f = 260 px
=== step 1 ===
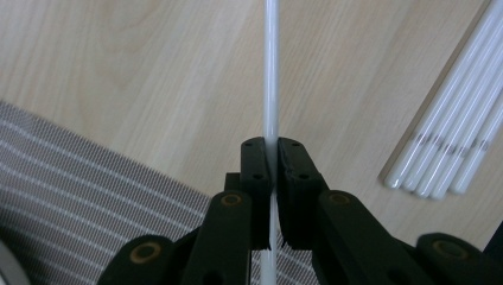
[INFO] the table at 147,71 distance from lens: 155 millimetres
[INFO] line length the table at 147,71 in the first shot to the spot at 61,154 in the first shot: 78 millimetres
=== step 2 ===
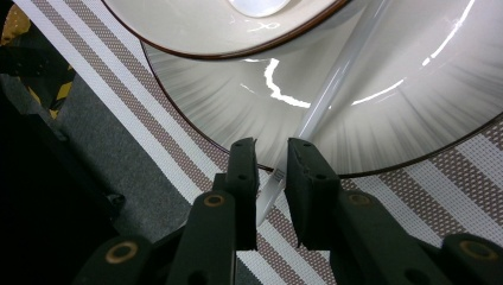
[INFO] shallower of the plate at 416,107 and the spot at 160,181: the plate at 416,107
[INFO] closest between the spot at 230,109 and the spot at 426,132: the spot at 426,132
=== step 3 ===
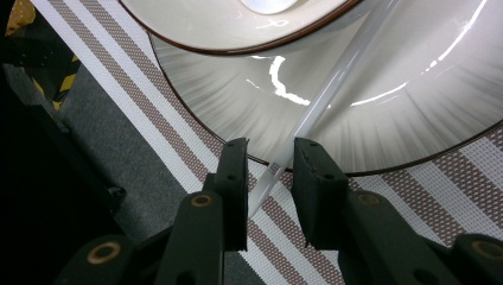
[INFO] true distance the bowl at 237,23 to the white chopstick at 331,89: 55 millimetres
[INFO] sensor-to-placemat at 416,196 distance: 131 millimetres
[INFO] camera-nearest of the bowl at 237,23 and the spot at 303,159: the spot at 303,159
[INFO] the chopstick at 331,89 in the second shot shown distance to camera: 127 millimetres
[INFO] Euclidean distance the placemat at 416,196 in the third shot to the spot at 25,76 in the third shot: 1749 millimetres
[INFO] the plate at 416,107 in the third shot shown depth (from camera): 111 millimetres
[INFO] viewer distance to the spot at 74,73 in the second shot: 1160 millimetres
